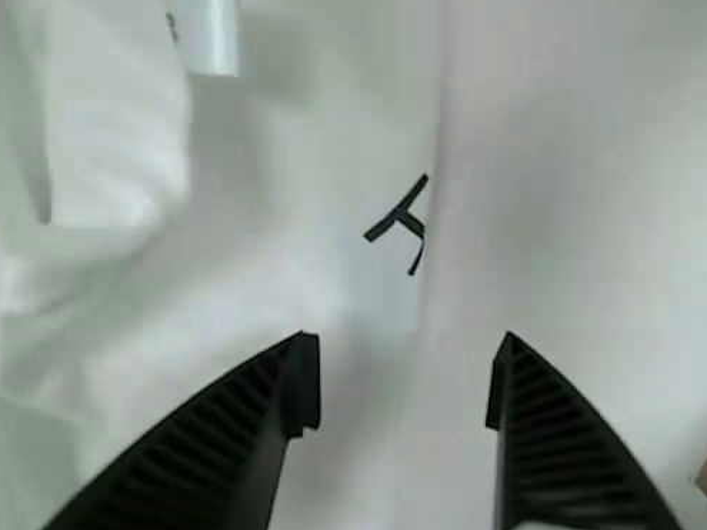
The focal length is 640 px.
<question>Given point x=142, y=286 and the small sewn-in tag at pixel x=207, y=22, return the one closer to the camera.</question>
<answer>the small sewn-in tag at pixel x=207, y=22</answer>
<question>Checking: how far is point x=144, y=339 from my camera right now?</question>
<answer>15.3 centimetres</answer>
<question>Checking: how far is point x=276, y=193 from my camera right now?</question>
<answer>14.4 centimetres</answer>
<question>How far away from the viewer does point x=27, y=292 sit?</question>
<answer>13.4 centimetres</answer>
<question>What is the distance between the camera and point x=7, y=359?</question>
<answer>14.0 centimetres</answer>
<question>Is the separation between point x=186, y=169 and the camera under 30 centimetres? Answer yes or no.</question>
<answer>yes</answer>
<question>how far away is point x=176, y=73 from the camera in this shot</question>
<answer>12.6 centimetres</answer>
